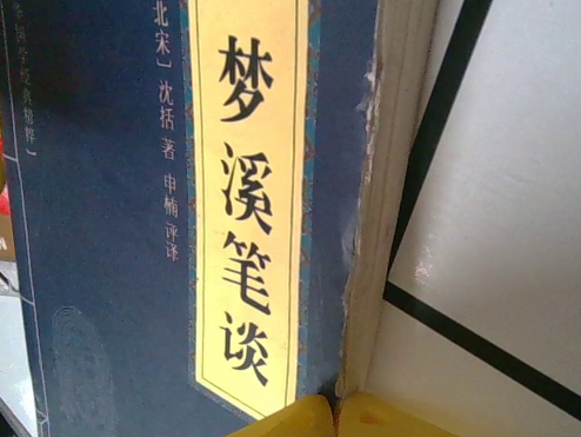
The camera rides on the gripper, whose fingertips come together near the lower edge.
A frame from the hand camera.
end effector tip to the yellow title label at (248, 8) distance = 8 centimeters
